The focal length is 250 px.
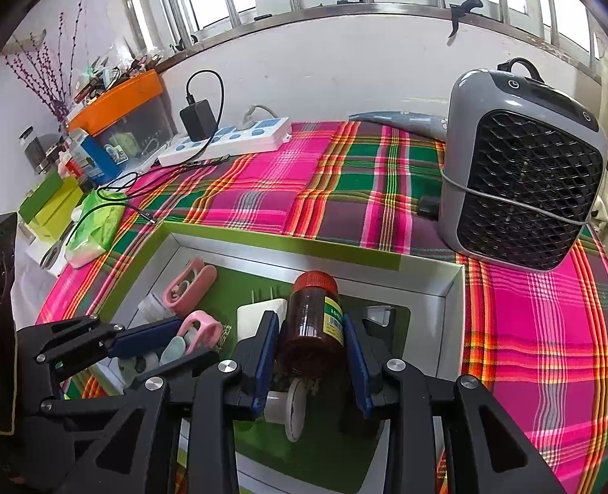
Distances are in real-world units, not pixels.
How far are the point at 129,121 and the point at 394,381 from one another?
0.654 m

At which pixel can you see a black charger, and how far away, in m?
[198,119], 0.340 m

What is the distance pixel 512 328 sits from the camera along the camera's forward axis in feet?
0.368

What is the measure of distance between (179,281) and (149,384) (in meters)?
0.120

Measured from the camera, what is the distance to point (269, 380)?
3.26 inches

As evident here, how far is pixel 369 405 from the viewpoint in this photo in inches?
2.54

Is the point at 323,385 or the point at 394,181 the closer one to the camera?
the point at 323,385

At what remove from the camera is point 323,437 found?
0.102 m

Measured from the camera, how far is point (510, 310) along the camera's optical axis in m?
0.121

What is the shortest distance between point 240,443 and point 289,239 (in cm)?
12.9

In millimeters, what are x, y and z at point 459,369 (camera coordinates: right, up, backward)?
(68, -53, -83)

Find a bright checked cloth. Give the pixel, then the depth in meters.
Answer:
(269, 187), 0.266 meters

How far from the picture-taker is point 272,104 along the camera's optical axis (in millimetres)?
488

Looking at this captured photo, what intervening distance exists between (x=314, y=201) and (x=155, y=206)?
0.239 metres

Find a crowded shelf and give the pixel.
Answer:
[117, 94]

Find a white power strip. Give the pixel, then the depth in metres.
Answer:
(229, 141), 0.337 metres

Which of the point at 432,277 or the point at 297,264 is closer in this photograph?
the point at 432,277

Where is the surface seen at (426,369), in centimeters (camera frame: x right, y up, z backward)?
(6.9, -6.9, -11.5)

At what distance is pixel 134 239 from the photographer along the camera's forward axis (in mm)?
265

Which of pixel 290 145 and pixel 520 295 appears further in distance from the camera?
pixel 290 145

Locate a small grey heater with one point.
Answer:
(523,167)

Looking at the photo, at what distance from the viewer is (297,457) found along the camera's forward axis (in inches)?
3.80
